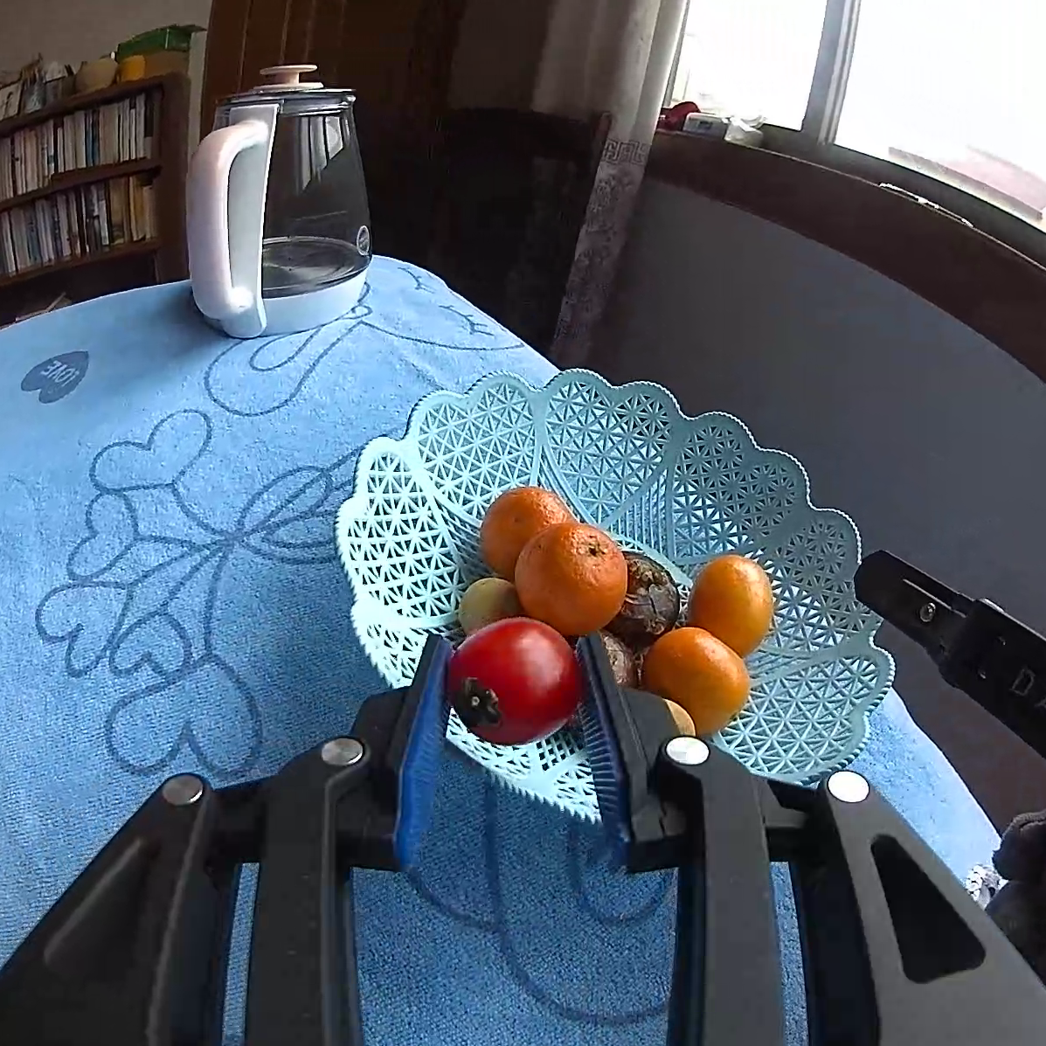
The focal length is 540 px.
Question: One person says the red tomato at <511, 678> is left of the white handle in the camera view; another says right. Which word did the mistaken person use: left or right?
Answer: left

Question: Say someone nudges the blue cloth at <84, 588> straight away from the middle of the picture. Would it slide left or right?
Answer: left

Question: Suppose the robot is aiming for the white handle but is positioned above the red tomato at <511, 678> by mistake. To fix this, should it move right or left?
Answer: left

Question: Would it be correct to say the red tomato at <511, 678> sits farther from the lens than the white handle?
Answer: no

Question: Working up from the photo's lower edge, would the red tomato at <511, 678> be met sooner than the white handle?
Answer: yes

